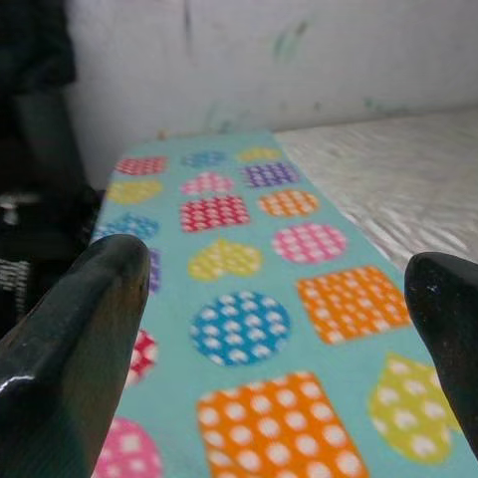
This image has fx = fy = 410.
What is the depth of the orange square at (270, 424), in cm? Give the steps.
True size ~ 14.2 cm
Edge pixels: (199, 424), (342, 424)
Apparent size = 342 - 199 = 143 px
Distance = focal length * true size / apparent size = 410 * 14.2 / 143 = 40.7 cm
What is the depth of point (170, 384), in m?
0.46
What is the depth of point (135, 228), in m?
0.80
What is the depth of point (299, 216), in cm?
80.1
